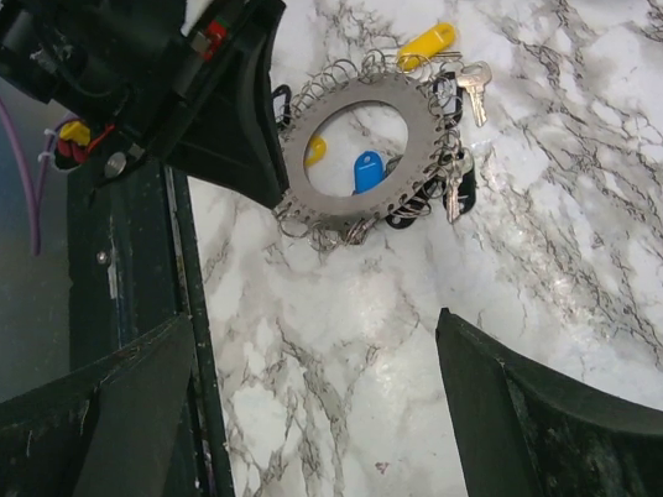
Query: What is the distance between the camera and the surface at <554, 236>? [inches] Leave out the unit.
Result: 11
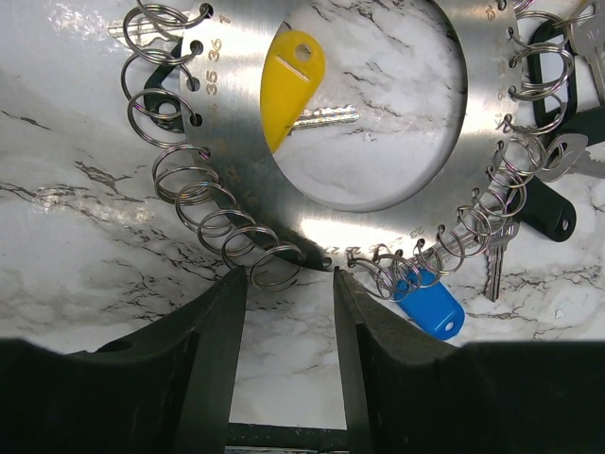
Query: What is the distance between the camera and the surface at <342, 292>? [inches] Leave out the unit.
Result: 5
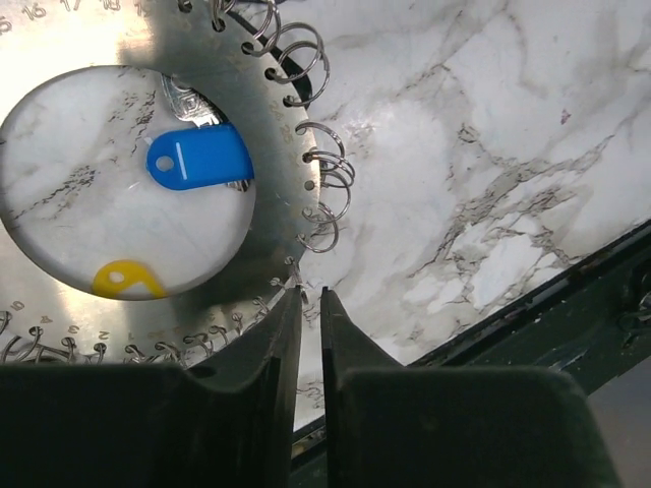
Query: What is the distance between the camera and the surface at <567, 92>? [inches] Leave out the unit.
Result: 9
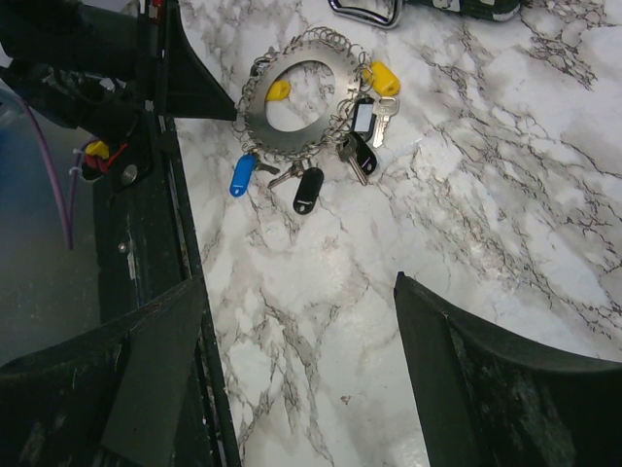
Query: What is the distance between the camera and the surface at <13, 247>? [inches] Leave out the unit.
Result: 23
